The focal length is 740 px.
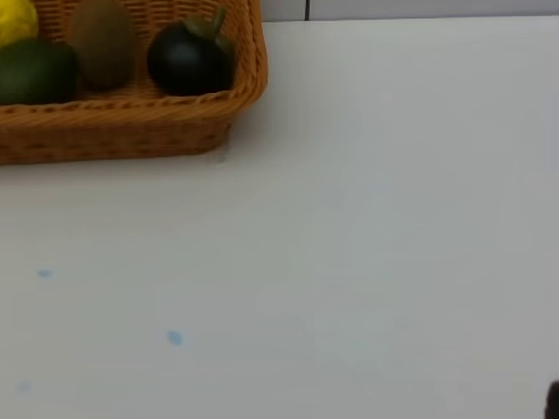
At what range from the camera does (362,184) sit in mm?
553

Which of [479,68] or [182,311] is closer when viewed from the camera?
[182,311]

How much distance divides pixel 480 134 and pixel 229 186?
0.201 m

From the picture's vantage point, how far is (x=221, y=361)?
1.445 ft

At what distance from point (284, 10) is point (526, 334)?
1.238ft

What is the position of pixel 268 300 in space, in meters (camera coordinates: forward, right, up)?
(0.475, -0.007, -0.058)

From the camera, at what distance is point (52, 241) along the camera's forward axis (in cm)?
50.7

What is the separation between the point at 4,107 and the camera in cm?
49.4

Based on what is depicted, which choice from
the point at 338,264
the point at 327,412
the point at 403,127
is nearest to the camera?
the point at 327,412

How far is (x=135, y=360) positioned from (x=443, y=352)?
0.183m

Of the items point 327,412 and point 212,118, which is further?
point 212,118

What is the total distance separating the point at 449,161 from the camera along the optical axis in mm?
572

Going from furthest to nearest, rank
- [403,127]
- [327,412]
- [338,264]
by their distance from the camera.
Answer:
[403,127] > [338,264] > [327,412]

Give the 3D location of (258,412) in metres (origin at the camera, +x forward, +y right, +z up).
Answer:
(0.418, -0.012, -0.114)

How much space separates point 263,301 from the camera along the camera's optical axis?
1.554 feet

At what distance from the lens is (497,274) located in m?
0.494

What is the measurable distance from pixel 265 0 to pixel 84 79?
195 mm

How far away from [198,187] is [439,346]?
20.6cm

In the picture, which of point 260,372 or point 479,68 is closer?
point 260,372

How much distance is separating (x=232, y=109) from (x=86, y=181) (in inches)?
4.98

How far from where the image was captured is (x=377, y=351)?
0.449 m

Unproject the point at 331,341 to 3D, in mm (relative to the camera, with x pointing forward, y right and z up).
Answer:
(453, 32, -80)

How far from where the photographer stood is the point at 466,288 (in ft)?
1.594
